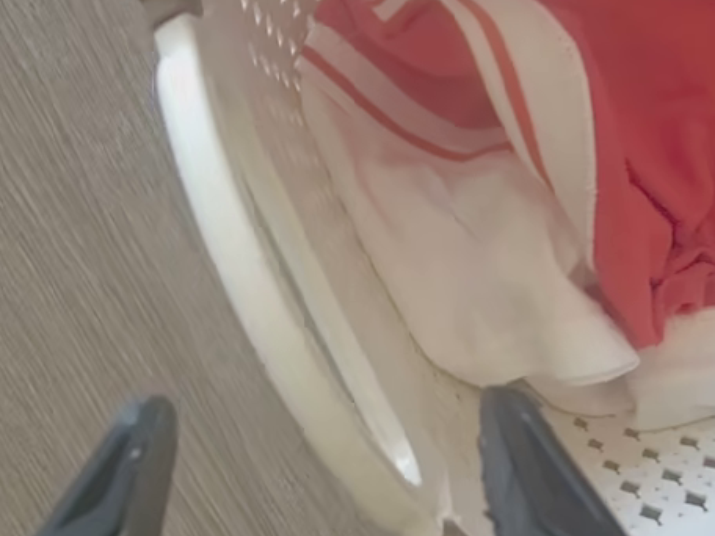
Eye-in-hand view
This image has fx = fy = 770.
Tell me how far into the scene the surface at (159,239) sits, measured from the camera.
29.9 centimetres.
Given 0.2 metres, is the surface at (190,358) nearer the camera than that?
No.
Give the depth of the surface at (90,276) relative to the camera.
30.3 centimetres.
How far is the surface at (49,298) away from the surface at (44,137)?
6.3 centimetres.
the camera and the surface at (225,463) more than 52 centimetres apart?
No.
